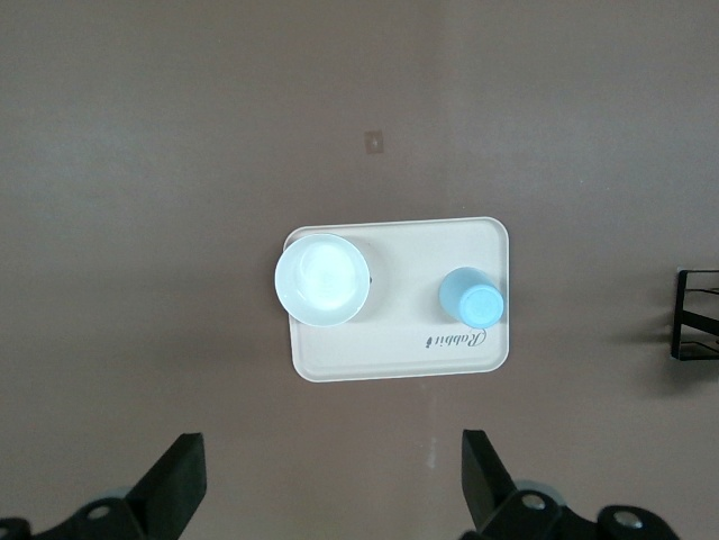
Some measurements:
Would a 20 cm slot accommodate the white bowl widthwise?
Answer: yes
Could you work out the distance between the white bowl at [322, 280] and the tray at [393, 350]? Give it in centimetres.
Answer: Close to 14.3 cm.
